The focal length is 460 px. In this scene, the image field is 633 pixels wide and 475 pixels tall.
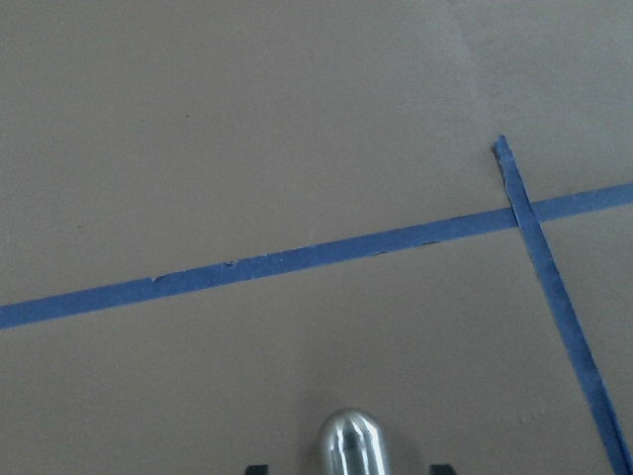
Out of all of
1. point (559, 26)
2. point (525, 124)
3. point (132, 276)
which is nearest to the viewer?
point (132, 276)

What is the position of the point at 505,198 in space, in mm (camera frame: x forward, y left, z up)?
(214, -88, 19)

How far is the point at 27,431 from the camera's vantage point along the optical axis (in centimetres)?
17.6

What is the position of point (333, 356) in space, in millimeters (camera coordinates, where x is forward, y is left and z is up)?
(189, -7, -48)

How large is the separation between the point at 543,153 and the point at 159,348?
197 millimetres

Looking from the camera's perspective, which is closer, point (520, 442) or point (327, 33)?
point (520, 442)

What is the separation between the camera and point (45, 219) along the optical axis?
0.204m

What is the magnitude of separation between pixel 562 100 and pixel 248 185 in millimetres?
164

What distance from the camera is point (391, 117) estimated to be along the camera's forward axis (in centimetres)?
22.6

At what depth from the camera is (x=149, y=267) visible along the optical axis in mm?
198

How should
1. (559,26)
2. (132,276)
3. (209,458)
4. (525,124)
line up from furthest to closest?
(559,26)
(525,124)
(132,276)
(209,458)

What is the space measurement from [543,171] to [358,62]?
0.106m

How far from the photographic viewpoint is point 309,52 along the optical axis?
0.237 meters

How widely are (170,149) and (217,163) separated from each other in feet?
0.076

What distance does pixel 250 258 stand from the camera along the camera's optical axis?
201 millimetres

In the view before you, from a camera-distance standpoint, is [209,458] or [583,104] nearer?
[209,458]

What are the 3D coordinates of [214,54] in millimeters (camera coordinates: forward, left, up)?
(235, 52, 95)

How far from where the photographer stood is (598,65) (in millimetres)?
241

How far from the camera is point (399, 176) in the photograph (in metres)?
0.216

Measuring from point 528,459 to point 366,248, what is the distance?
10.5 cm

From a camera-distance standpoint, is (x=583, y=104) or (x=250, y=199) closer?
(x=250, y=199)

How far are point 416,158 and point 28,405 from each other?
19.5cm

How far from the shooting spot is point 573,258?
206 millimetres
